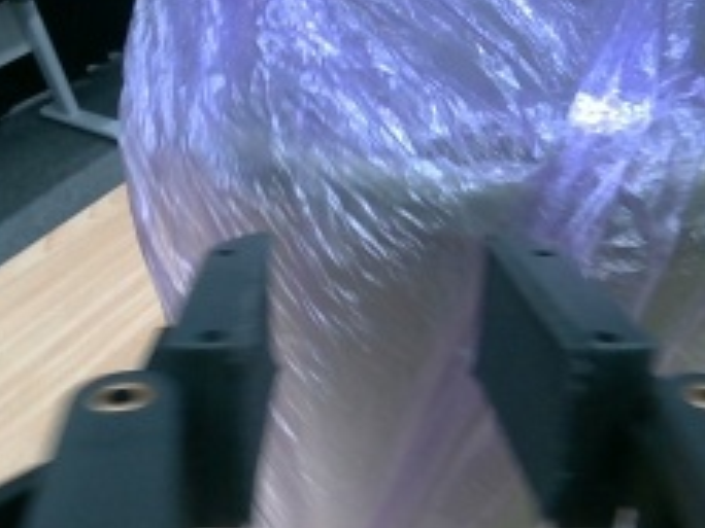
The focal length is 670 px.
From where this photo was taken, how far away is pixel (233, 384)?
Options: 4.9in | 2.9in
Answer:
2.9in
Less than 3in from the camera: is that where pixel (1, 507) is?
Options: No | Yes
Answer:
Yes
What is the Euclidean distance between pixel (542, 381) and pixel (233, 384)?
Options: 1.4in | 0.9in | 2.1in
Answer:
1.4in
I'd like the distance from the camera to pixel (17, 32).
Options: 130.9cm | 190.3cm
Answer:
190.3cm
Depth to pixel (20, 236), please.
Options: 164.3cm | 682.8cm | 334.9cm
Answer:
164.3cm
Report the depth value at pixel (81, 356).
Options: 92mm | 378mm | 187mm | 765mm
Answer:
378mm
